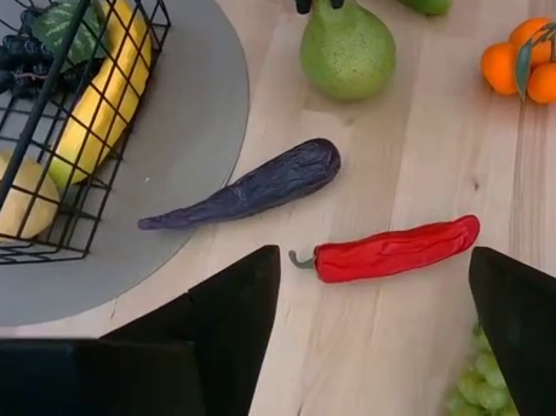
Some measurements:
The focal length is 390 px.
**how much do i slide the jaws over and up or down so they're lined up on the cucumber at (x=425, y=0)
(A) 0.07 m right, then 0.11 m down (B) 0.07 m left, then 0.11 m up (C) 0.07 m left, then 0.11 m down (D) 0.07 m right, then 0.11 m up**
D

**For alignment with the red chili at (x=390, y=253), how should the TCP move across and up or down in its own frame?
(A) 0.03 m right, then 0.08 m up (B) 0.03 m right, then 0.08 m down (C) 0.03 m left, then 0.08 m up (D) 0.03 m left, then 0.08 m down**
B

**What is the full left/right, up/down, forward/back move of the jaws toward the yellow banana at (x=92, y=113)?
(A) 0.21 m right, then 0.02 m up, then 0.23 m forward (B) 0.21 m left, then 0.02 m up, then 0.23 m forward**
B

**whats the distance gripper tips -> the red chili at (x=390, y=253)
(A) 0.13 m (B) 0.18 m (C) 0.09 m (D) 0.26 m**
B

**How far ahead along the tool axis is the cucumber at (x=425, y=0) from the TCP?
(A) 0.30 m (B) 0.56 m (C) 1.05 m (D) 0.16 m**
A

